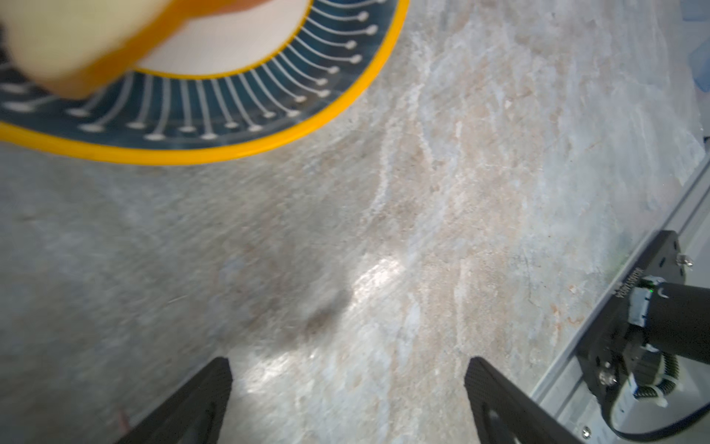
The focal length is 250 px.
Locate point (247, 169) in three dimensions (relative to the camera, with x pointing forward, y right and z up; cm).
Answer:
(12.0, -4.9, 2.5)

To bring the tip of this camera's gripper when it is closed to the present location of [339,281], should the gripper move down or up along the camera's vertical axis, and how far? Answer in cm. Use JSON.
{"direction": "up", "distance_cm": 2.1}

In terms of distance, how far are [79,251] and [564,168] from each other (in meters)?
0.32

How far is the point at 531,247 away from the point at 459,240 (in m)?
0.08

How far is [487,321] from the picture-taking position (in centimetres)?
18.5

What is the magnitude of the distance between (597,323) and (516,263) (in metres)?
0.13

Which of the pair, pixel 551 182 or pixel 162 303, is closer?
pixel 162 303

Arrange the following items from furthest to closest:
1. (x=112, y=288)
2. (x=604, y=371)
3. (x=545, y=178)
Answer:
(x=604, y=371), (x=545, y=178), (x=112, y=288)

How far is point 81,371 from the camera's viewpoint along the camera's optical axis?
0.324 ft

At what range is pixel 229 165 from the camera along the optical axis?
0.384 feet

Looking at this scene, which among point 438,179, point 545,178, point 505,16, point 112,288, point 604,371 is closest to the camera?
point 112,288

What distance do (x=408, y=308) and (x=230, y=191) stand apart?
0.395ft

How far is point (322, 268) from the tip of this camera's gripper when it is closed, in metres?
0.05

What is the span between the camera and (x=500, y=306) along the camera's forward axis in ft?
0.62

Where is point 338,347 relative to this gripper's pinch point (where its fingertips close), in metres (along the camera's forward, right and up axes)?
(0.045, -0.006, -0.014)

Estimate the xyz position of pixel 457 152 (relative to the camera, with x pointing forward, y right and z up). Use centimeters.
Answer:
(17.0, 7.4, 4.7)

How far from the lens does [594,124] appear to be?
233mm

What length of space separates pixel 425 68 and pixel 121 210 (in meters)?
0.18

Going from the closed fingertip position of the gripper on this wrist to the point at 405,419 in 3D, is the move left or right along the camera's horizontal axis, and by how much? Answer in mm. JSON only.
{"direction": "right", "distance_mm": 36}

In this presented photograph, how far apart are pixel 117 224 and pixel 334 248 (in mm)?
95

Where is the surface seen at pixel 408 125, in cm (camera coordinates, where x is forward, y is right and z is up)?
(15.4, 3.6, 5.8)

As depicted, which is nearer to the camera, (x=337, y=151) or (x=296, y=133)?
(x=296, y=133)

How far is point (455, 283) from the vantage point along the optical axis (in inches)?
6.77

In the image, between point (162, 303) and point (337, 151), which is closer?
point (162, 303)

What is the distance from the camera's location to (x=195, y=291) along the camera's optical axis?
0.11m

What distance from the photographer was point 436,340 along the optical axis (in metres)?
0.17

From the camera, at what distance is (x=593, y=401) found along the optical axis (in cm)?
24.3
